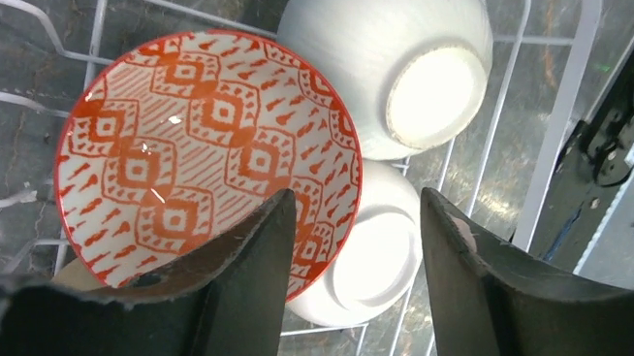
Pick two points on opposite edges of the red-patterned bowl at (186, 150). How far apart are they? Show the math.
Actual size ≈ 11.7 cm
Edge pixels: (57, 149), (362, 173)
Size in the image = √((362 − 57)² + (173 − 149)²) = 306 px
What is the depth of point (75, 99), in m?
0.208
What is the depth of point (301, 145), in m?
0.181
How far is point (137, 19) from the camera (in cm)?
21.3
